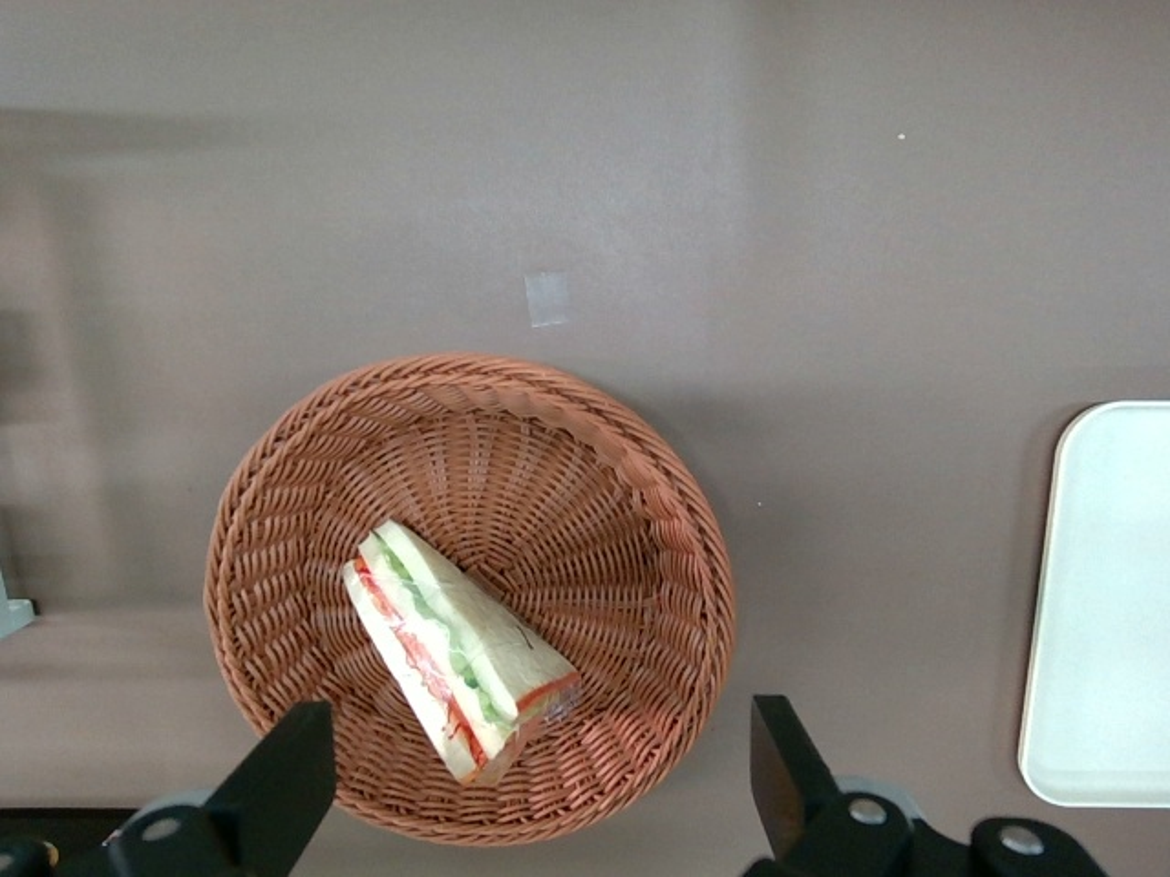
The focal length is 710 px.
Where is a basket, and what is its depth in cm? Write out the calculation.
Pixel: (534, 479)
Edges: (278, 422), (668, 770)
Apparent size = sqrt((668 - 278)**2 + (770 - 422)**2) = 523 px
True size ~ 29.3 cm
Distance from the camera = focal length * true size / apparent size = 710 * 29.3 / 523 = 39.8 cm
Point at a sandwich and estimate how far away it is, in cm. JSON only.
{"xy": [485, 684], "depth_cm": 34.6}
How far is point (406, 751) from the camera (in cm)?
45.2
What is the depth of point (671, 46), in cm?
38.5
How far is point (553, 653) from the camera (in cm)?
41.6
